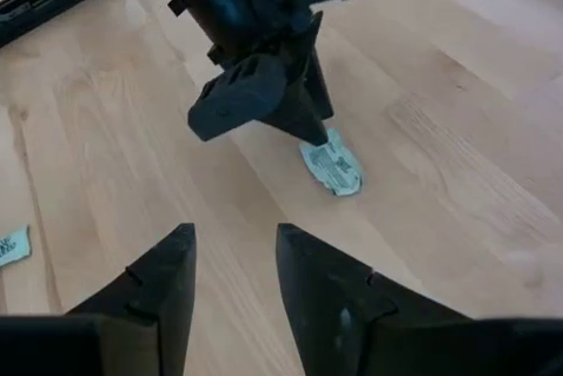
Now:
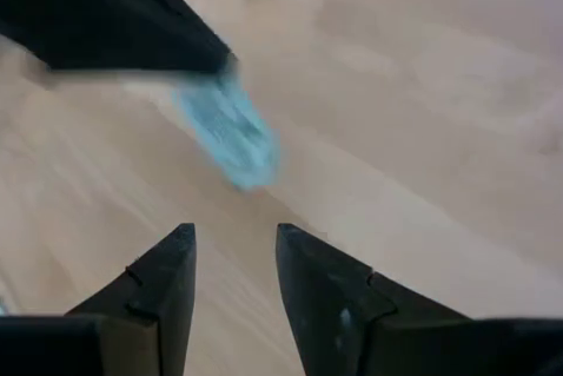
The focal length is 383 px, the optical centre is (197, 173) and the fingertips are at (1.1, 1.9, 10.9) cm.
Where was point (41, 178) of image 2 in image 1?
[102, 142]
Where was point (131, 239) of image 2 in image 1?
[163, 217]
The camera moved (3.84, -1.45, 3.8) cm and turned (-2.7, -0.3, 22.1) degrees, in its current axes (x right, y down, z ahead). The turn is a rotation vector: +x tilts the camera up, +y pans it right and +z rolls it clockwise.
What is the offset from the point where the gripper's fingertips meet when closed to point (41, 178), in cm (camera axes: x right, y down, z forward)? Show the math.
Same point in image 1: (102, 142)
Lens distortion: small
With the camera's turn undone = (102, 142) rotated by (2.7, 0.3, -22.1) degrees = (96, 162)
Shift in x = 96 − 41 = 55 px
Pixels from centre = 96 − 197 = -101 px
Depth = (focal length × move right − pixels from centre × move ahead) ÷ shift = (383 × 3.84 − (-101) × 3.8) ÷ 55 = (1470.72 − (-383.8)) ÷ 55 = 1854.52 ÷ 55 = 33.7 cm
Right of the camera = (x − centre x) × depth ÷ focal length = (41 − 197) × 33.7 ÷ 383 = -13.7 cm
Down from the camera = (y − centre y) × depth ÷ focal length = (178 − 173) × 33.7 ÷ 383 = 0.4 cm
From the fingertips = (right, down, depth) − fingertips = (-13.7, 0.4, 33.7) − (1.1, 1.9, 10.9) = (-14.8, -1.5, 22.8) cm
Between the fingers? no
